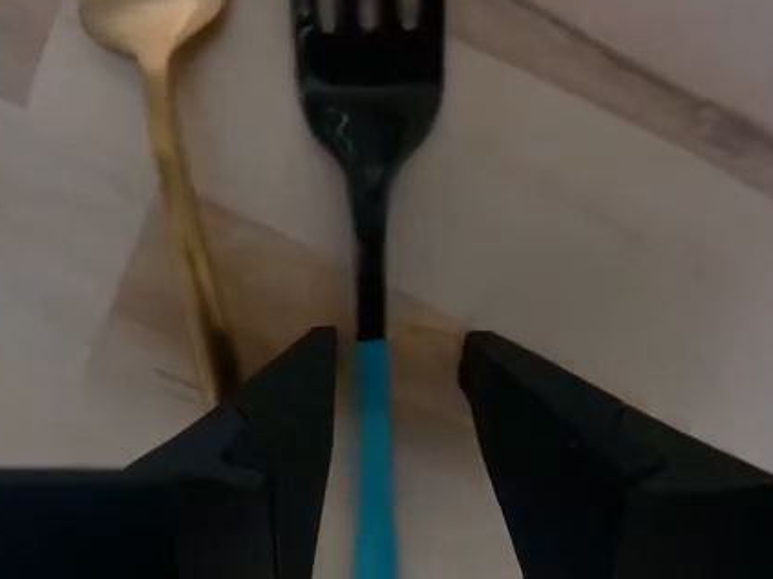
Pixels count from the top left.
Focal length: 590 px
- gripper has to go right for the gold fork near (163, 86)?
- no
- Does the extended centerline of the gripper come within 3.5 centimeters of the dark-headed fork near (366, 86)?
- no
